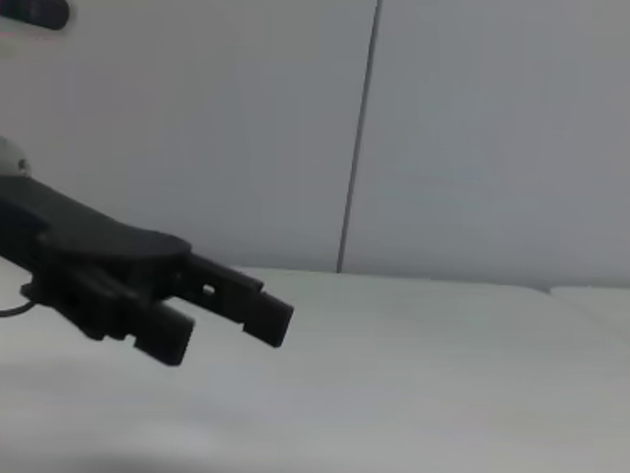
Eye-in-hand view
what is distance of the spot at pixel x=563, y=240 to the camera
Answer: around 992 mm
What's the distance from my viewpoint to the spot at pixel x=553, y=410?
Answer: around 665 mm
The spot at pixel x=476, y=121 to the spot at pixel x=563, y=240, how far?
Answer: around 157 mm
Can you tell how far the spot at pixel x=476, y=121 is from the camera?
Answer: around 928 mm
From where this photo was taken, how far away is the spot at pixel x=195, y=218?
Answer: around 887 mm
